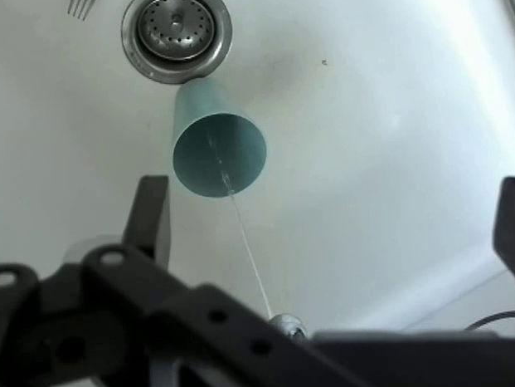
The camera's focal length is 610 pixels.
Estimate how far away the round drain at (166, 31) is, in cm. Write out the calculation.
Real size ≈ 11.4 cm
Edge pixels: (121, 31), (230, 31)
Size in the image = 230 − 121 = 109 px
Distance = focal length × real size ÷ size in the image = 610 × 11.4 ÷ 109 = 63.8 cm
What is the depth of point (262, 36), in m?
0.650
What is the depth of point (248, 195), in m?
0.741
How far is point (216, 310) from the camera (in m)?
0.093
